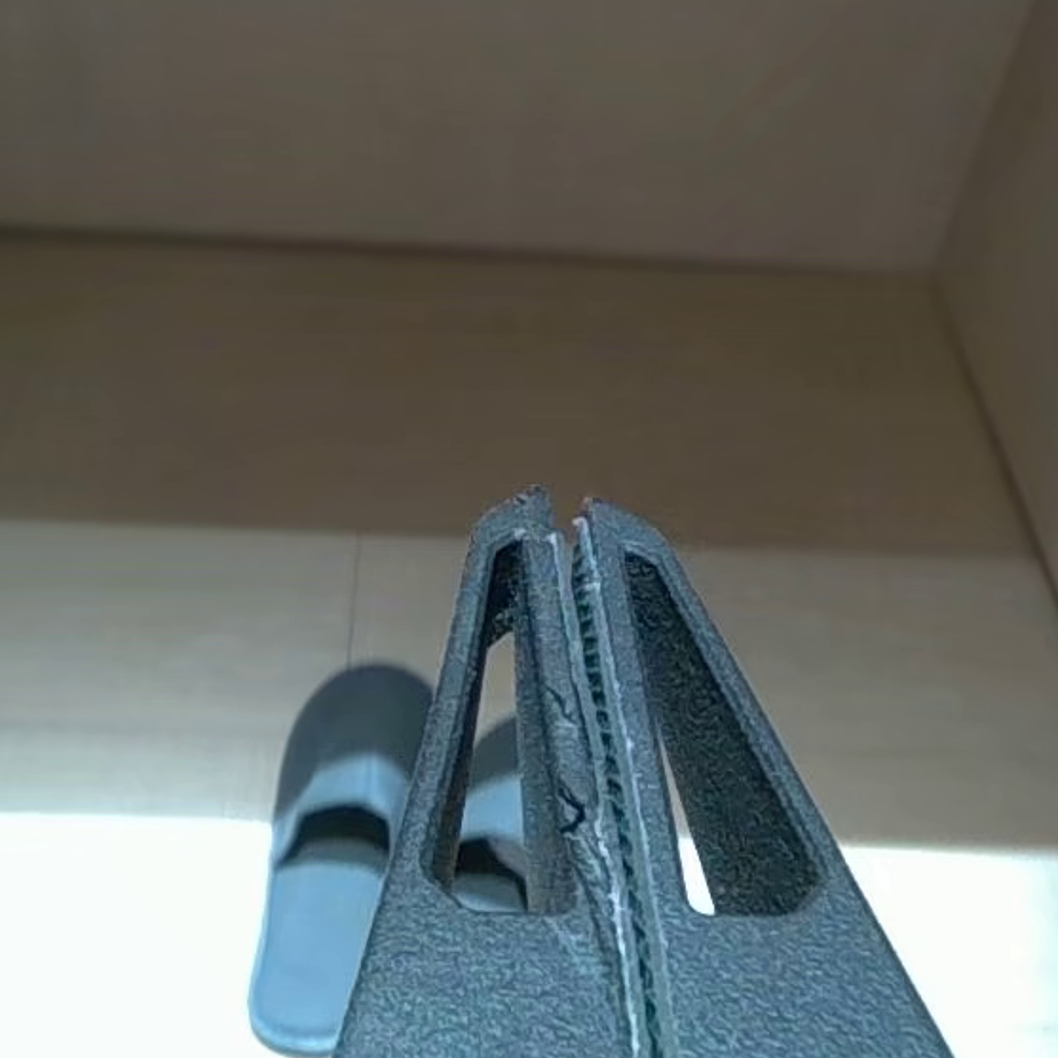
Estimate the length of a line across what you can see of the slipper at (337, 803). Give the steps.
Physical size ~ 25.5 cm
Endpoints: (272, 1046), (375, 666)
Apparent size = sqrt((375 - 272)**2 + (1046 - 666)**2) = 394 px
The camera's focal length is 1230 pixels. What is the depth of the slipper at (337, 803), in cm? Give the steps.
Distance = focal length * physical size / apparent size = 1230 * 25.5 / 394 = 79.6 cm
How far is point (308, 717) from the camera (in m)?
0.835
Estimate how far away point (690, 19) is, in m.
1.057
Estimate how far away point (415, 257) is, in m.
1.225
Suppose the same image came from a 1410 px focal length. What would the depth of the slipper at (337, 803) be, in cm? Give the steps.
Distance = focal length * physical size / apparent size = 1410 * 25.5 / 394 = 91.3 cm
